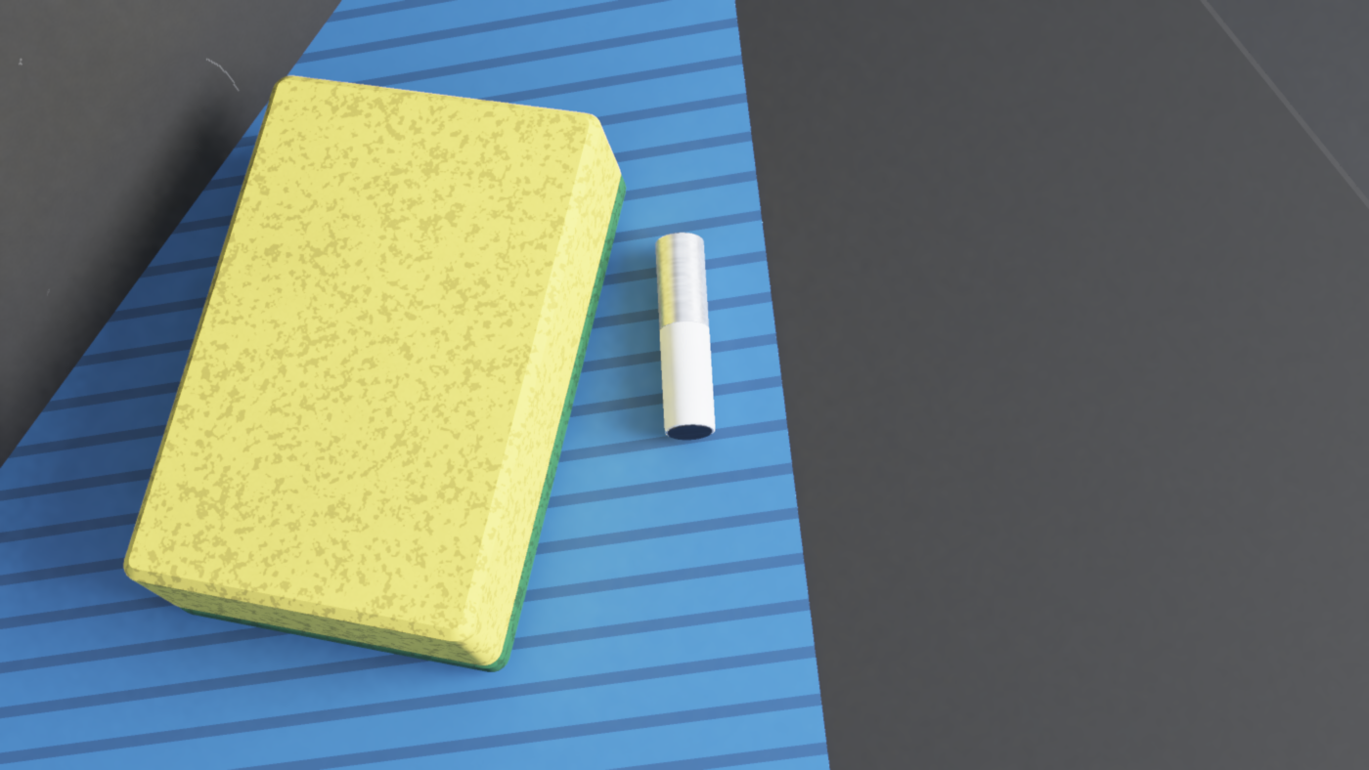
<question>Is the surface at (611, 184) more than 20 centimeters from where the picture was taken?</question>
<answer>Yes.</answer>
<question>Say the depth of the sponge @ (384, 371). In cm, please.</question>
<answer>40.0 centimeters.</answer>
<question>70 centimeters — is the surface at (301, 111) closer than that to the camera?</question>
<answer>Yes.</answer>
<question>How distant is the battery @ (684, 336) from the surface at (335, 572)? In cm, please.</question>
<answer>8.8 centimeters.</answer>
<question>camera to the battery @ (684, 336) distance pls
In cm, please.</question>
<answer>41.6 centimeters.</answer>
